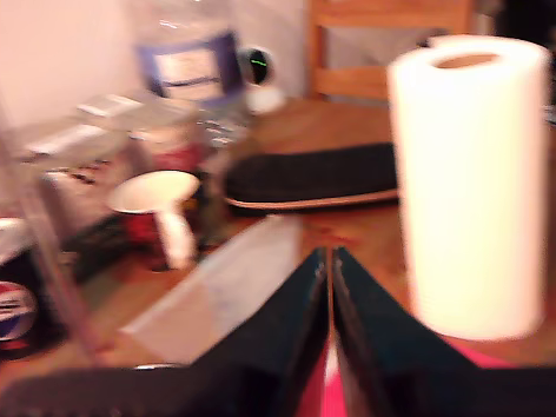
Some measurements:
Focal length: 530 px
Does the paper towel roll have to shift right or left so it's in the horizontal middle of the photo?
Left

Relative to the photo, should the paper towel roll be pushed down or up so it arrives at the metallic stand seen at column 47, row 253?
Down

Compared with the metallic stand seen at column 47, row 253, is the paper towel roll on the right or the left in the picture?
Right

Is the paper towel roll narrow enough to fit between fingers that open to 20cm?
Yes

